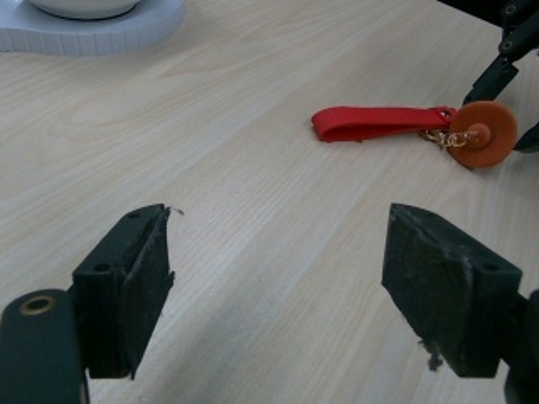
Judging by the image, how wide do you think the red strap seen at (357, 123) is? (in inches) Approximately 0.7 in
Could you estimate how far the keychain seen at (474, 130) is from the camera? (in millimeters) Approximately 222 mm
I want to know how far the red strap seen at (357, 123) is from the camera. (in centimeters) Approximately 22.5 cm
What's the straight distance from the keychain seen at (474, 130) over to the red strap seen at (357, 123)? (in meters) Approximately 0.071 m
